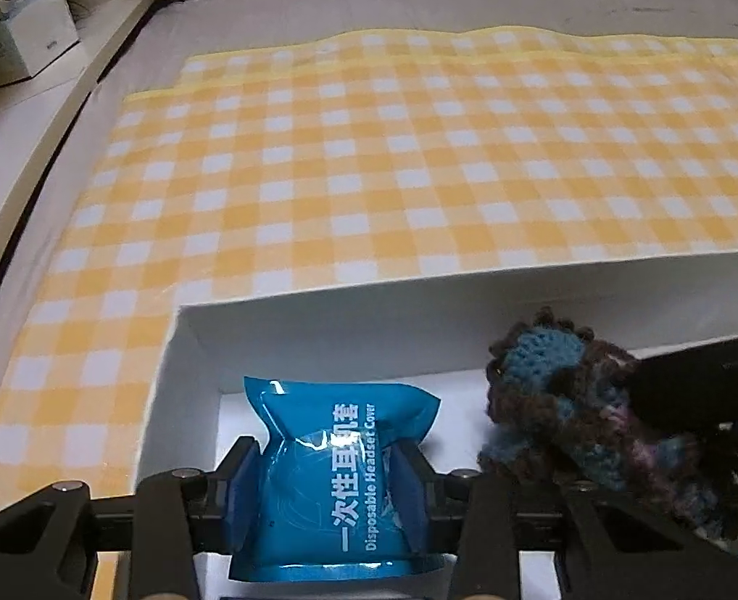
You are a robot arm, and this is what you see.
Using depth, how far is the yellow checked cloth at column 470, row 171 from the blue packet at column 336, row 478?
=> 21.4 cm
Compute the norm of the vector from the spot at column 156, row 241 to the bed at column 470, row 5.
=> 42.7 cm
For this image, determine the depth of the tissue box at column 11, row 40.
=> 41.0 cm
